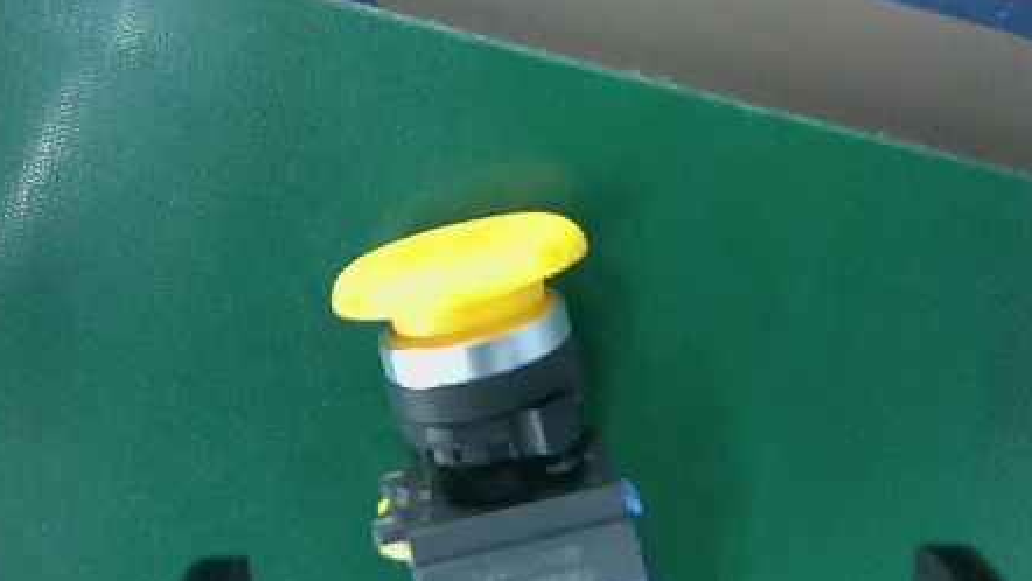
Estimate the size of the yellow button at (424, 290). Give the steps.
Real size: about 4.1 cm
Edge pixels: (336, 313), (585, 251)
Size in the image = sqrt((585 - 336)^2 + (313 - 251)^2) = 257 px
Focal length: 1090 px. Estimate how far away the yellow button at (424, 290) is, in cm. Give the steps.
Distance = focal length * real size / size in the image = 1090 * 4.1 / 257 = 17.4 cm
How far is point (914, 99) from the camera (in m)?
0.250
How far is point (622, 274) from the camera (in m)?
0.185
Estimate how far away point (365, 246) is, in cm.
18.5
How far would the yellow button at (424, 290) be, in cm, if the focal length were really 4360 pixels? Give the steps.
Distance = focal length * real size / size in the image = 4360 * 4.1 / 257 = 69.6 cm
